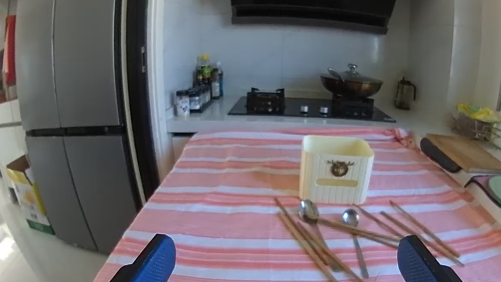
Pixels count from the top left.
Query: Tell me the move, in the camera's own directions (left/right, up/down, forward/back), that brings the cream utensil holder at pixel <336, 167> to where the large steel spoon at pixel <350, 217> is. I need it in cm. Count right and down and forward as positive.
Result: [+2.7, +10.6, -3.5]
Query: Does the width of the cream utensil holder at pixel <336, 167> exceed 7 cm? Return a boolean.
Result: true
